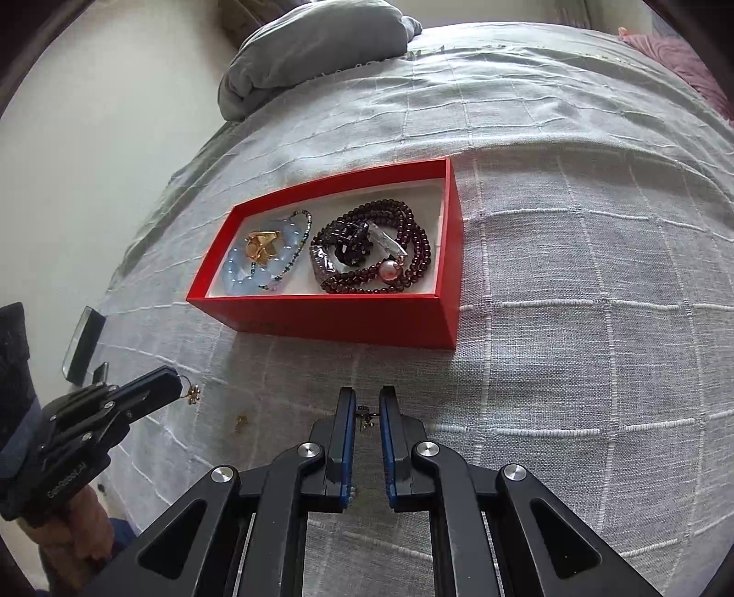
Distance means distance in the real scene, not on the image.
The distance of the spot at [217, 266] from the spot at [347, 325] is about 12.9 cm.
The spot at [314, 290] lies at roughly 15.2 cm from the camera.
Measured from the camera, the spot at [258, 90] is 53.0 cm away.
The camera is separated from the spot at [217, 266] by 19.7 cm.
